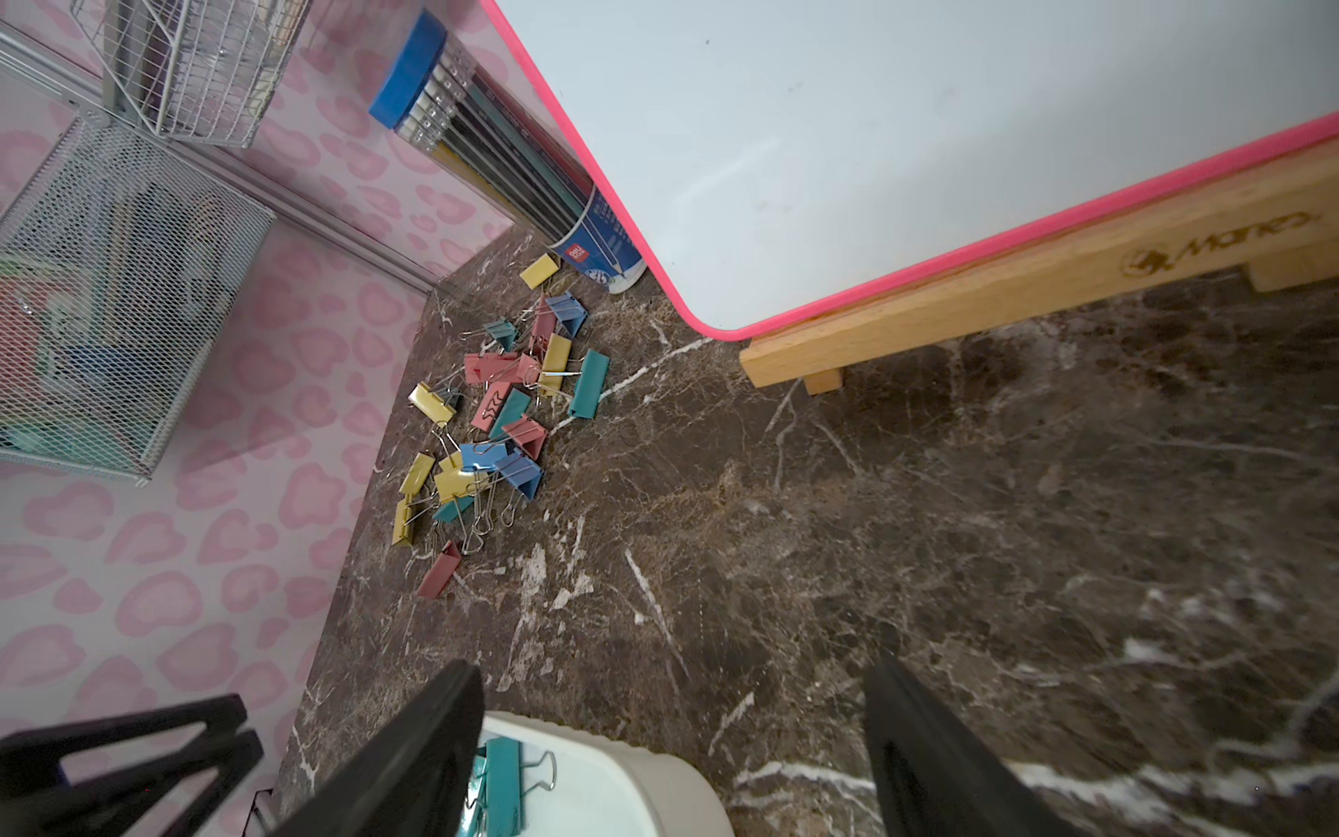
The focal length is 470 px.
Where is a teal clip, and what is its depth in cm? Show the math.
Position in the image: (597, 361)
Edge pixels: (580, 417), (599, 352)
Size in pixels = sqrt((599 - 580)**2 + (417 - 352)**2) = 68 px
Actual size ~ 5.2 cm
Distance = focal length * actual size / size in pixels = 470 * 5.2 / 68 = 35.9 cm
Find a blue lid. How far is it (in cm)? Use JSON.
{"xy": [411, 71], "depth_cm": 26.6}
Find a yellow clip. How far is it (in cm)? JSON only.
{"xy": [425, 399], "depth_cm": 54.6}
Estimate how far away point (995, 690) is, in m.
0.17
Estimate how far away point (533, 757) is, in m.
0.30
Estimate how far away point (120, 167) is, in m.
0.51
